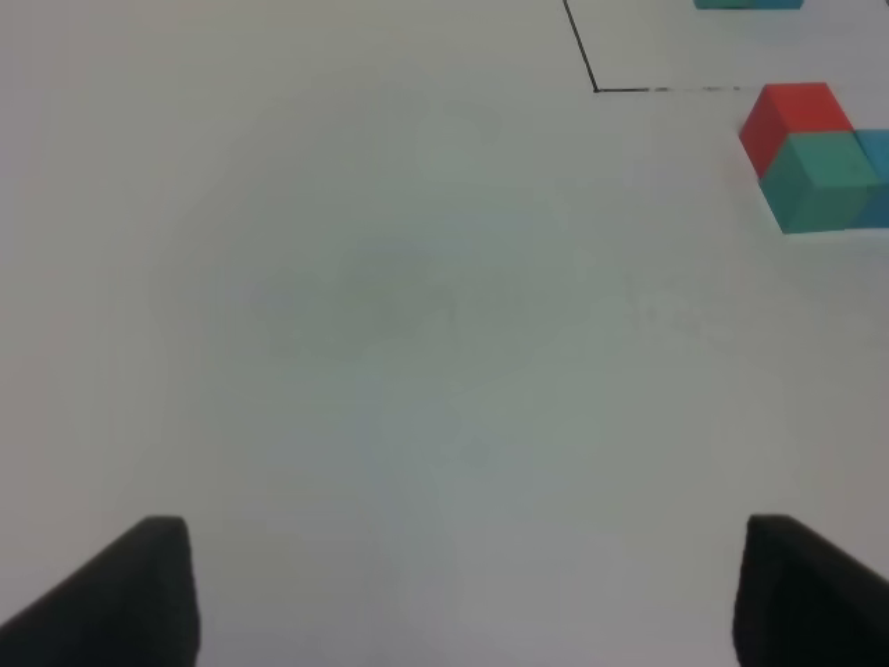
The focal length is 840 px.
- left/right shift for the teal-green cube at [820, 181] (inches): right: 7.7
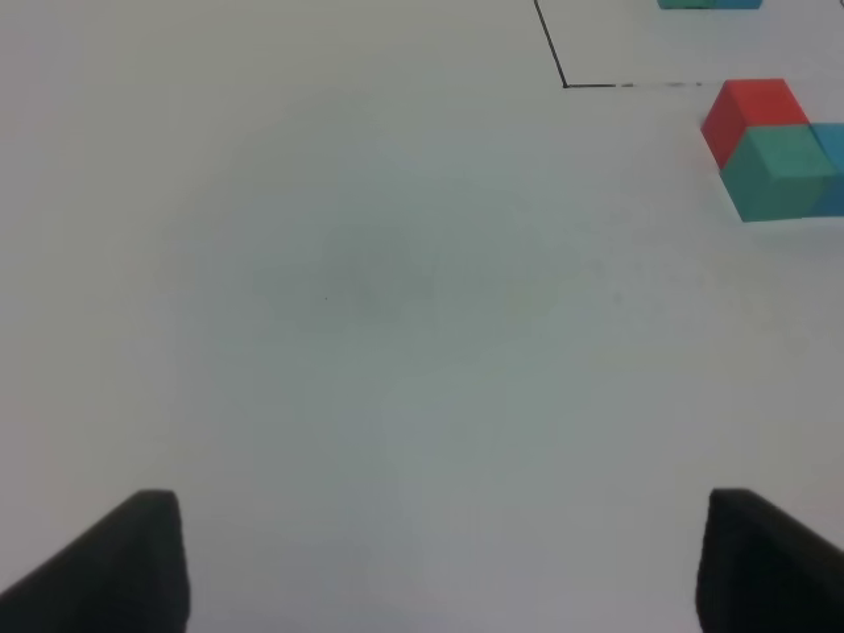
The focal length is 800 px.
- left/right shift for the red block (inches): right: 7.5
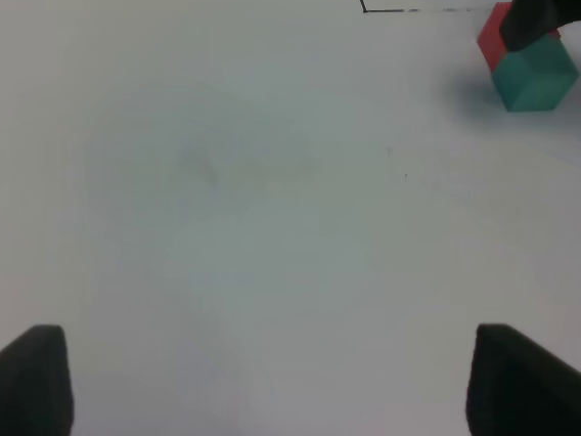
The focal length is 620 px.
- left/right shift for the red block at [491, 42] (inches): right: 7.3
